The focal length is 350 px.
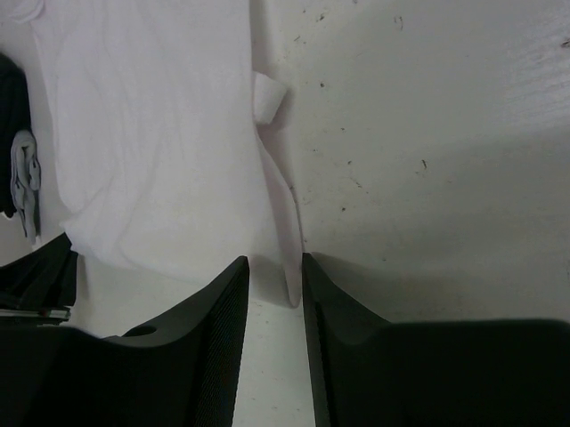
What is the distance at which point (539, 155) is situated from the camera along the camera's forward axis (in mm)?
88

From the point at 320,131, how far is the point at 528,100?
0.221 feet

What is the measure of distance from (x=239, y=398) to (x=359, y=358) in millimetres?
199

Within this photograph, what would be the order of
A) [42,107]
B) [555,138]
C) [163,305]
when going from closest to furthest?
[555,138], [163,305], [42,107]

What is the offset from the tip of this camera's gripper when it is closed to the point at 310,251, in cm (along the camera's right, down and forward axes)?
(1.5, -0.5, 0.0)

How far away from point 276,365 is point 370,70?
5.72 inches

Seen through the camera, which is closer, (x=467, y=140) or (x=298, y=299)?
(x=467, y=140)

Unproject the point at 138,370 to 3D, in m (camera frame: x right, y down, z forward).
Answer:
(-0.020, 0.021, 0.047)

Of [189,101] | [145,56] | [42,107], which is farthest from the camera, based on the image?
[42,107]

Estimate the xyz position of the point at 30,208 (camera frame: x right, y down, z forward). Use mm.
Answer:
(-379, -12, 512)

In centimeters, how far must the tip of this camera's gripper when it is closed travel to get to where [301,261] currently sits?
1.2

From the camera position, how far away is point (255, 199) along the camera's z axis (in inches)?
6.30

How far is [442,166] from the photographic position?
0.346ft

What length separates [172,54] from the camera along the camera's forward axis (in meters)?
0.195

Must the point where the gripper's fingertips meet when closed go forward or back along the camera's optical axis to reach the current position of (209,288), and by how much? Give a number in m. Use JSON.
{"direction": "back", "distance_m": 0.043}

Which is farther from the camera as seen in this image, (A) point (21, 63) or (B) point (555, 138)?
(A) point (21, 63)

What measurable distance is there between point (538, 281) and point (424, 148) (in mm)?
49

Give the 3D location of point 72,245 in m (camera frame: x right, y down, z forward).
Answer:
(-0.233, 0.031, 0.378)

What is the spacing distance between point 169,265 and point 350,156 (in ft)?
0.485

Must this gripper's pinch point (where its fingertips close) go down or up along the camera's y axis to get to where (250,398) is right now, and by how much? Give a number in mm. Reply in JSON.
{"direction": "down", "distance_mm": 88}

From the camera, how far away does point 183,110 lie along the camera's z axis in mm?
194

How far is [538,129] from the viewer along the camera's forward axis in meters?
0.087

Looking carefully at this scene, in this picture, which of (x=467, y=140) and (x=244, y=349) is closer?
(x=467, y=140)

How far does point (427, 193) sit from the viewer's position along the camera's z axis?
0.110 metres

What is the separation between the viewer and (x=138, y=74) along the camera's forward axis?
0.746ft

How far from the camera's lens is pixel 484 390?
0.097ft

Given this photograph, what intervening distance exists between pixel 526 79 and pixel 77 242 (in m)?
0.402
